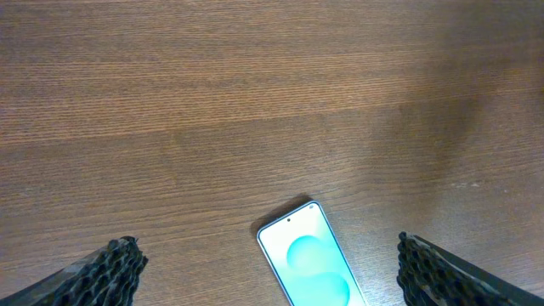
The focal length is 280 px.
The left-right offset of the phone with respect to the end effector is 2.5 centimeters to the right.
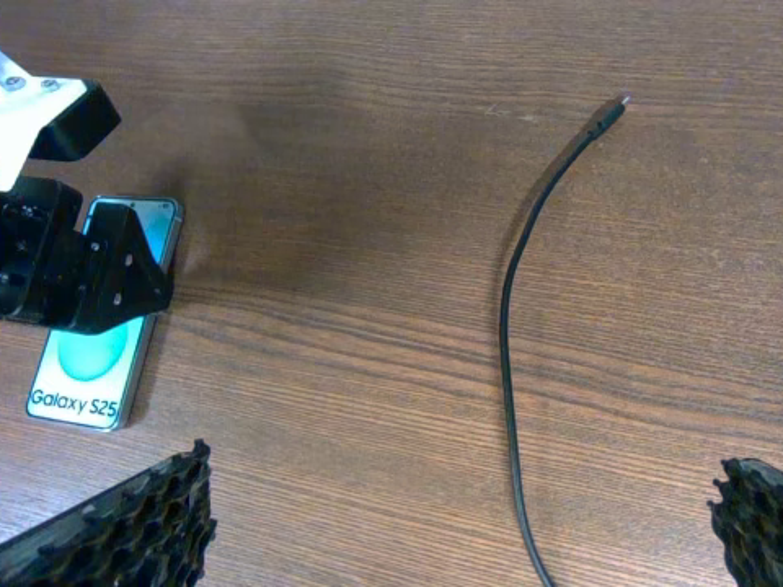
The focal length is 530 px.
The left-right offset of the phone with respect to the end effector is 22.9 centimeters to the left.
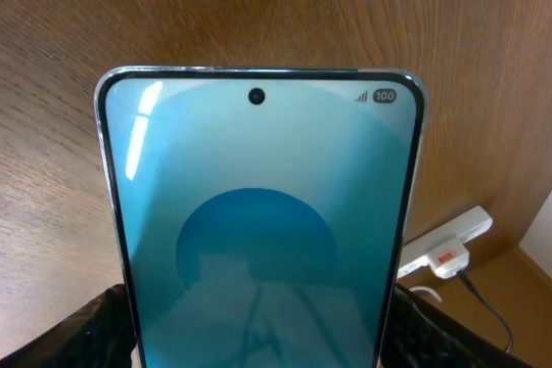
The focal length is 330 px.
The left-right offset of the phone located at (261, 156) with respect to the end effector is 0.1 centimeters to the right.
